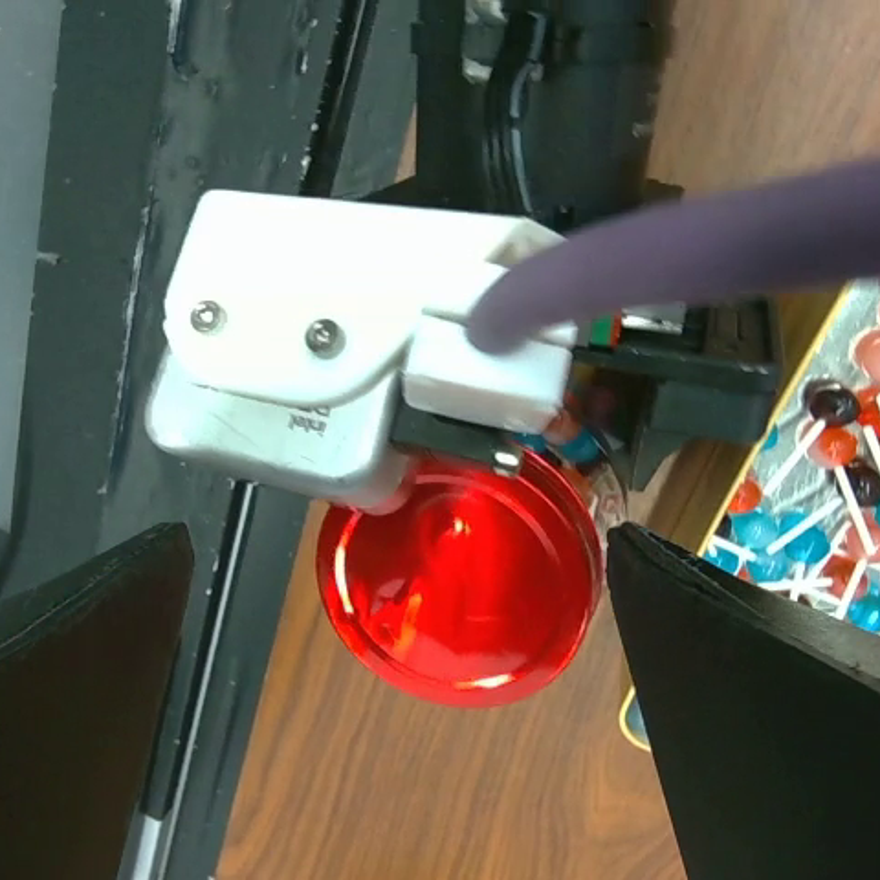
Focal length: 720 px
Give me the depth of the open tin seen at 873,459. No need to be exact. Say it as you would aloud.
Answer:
two hundred thirty-two millimetres
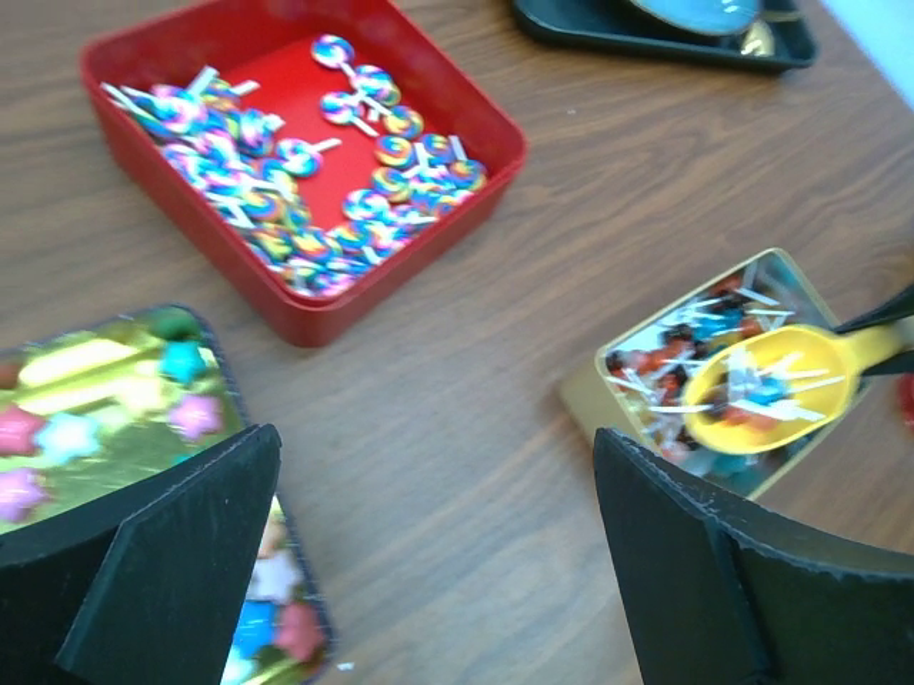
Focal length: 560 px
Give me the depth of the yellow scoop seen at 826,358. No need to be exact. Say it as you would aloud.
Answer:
three hundred thirty millimetres
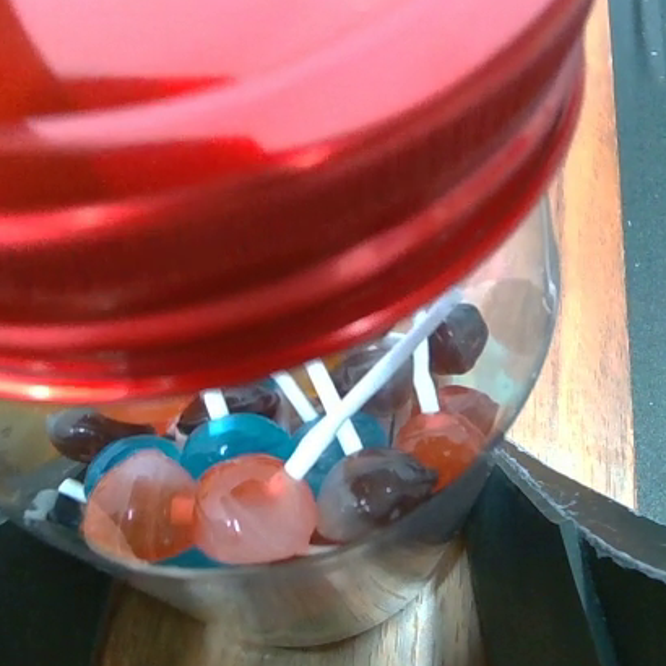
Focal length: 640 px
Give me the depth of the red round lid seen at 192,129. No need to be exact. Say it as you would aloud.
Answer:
forty-two millimetres
